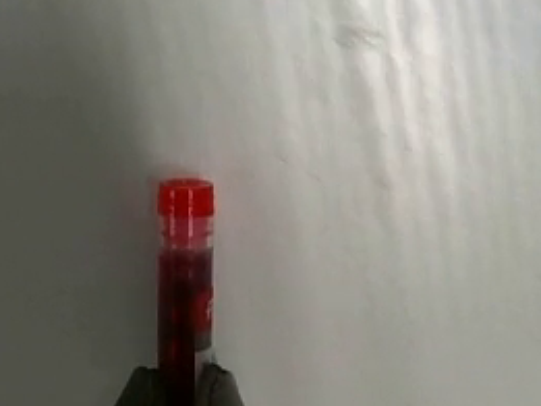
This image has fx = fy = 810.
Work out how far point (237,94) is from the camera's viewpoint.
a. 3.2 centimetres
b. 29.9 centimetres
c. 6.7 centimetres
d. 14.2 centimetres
d. 14.2 centimetres
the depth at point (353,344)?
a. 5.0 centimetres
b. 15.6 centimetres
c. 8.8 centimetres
b. 15.6 centimetres
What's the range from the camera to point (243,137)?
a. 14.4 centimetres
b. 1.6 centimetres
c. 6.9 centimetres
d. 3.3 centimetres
a. 14.4 centimetres
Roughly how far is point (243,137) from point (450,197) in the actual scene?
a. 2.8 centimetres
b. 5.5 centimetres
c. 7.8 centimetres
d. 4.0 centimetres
d. 4.0 centimetres
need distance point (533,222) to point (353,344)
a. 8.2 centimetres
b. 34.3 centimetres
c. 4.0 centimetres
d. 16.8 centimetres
c. 4.0 centimetres
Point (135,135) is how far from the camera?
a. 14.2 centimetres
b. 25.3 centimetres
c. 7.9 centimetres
a. 14.2 centimetres
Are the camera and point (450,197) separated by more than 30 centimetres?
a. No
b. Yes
a. No
